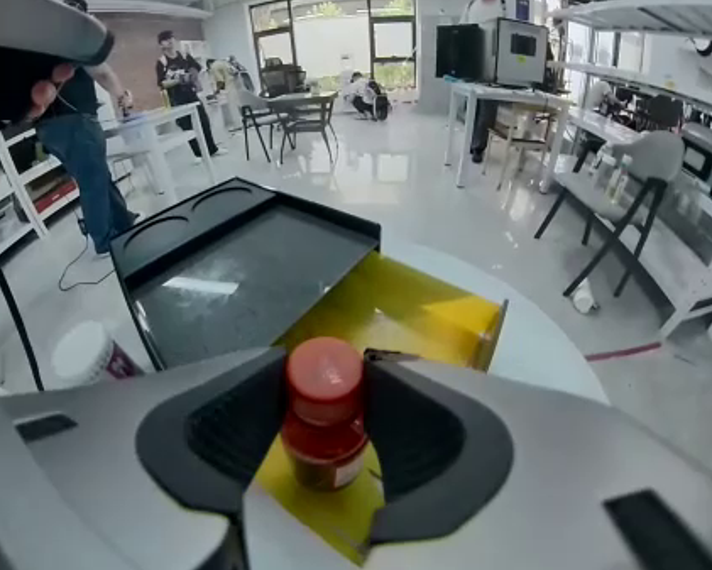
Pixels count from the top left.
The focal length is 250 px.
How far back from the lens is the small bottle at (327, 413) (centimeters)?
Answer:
9.7 cm
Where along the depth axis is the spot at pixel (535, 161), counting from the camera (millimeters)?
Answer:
2268 mm
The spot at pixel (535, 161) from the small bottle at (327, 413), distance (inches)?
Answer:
126.1 in
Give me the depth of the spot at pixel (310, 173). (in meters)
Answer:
2.225 m
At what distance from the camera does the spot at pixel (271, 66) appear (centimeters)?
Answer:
332.5 cm
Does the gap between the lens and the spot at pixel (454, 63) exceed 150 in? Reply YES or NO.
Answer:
NO
